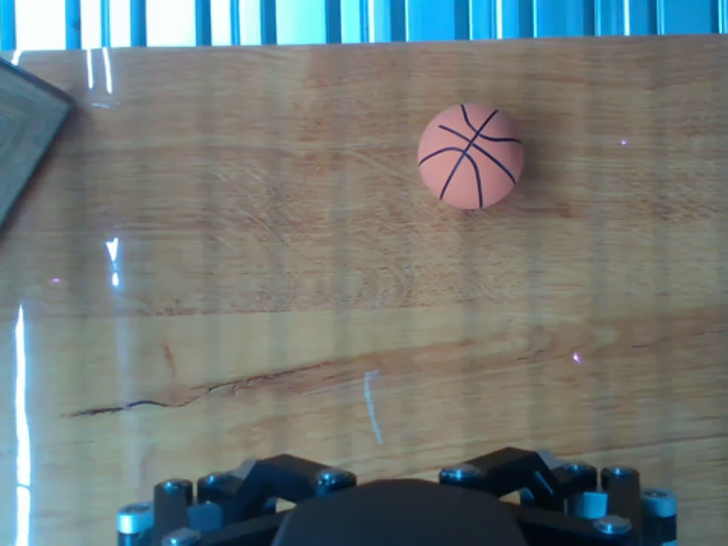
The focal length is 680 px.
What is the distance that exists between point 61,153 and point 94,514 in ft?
0.707

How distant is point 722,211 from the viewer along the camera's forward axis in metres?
0.405

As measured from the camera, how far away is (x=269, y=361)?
417 millimetres

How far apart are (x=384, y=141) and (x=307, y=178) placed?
5.2 centimetres

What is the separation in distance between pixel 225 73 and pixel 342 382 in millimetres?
199

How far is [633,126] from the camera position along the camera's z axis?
0.407 meters

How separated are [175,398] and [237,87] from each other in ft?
0.623

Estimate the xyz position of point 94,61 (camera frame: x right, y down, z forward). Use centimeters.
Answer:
(-16.0, -12.6, 42.1)

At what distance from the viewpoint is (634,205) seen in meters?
0.408

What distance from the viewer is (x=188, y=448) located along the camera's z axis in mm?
420

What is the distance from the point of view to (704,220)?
406 millimetres

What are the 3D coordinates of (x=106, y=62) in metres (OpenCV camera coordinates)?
(-0.153, -0.125, 0.421)

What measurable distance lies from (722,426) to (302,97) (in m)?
0.323

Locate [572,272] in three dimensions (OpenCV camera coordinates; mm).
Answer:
(127, 0, 409)

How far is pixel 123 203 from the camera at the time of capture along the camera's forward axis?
0.421 meters

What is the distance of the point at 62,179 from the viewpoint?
0.422m

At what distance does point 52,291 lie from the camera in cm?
42.3

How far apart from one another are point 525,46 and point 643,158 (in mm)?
99
